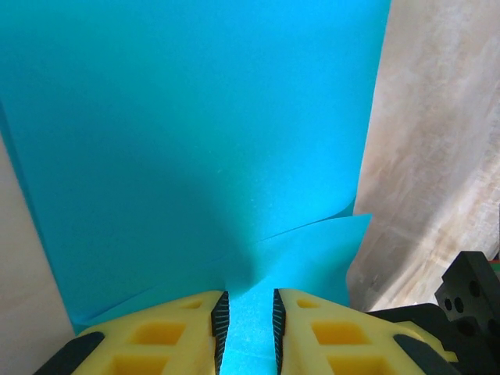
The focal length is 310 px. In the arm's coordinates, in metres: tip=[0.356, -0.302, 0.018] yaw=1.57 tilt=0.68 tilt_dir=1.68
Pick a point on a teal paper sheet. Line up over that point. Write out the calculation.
Teal paper sheet: at (180, 133)
Going straight down, the gripper lands at: (238, 294)
Offset right in the picture: about -0.016 m
Offset up in the picture: about 0.053 m
Picture right, in the arm's axes = (cos(yaw), sin(yaw)) = (cos(1.57), sin(1.57)) = (0.001, 1.000)
Picture up, in the arm's axes = (-sin(yaw), cos(yaw)) = (-1.000, 0.001)
Move = offset right * picture right + offset up * picture up = -0.016 * (0.001, 1.000) + 0.053 * (-1.000, 0.001) = (-0.053, -0.016) m
Goal = tip + move = (0.356, -0.302) + (-0.053, -0.016) = (0.303, -0.318) m
Distance to move = sqrt((-0.053)^2 + (-0.016)^2) = 0.055 m
Lined up to begin with (within 0.02 m)? 0.055 >= 0.02, so no
